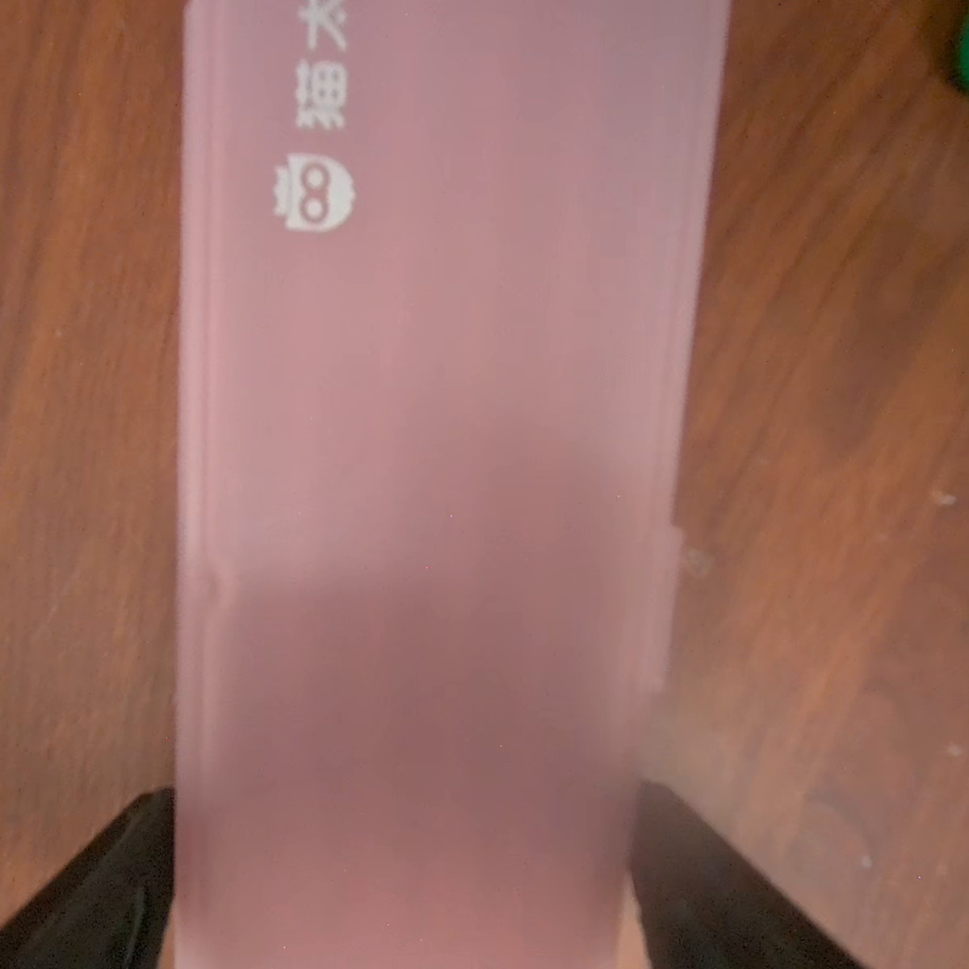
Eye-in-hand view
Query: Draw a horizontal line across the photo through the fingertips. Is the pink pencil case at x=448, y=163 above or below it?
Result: Above.
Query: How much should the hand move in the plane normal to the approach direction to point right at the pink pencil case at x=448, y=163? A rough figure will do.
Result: 0.01 m right, then 0.09 m up.
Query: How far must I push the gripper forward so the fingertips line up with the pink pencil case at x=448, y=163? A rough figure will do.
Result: 0.04 m forward.
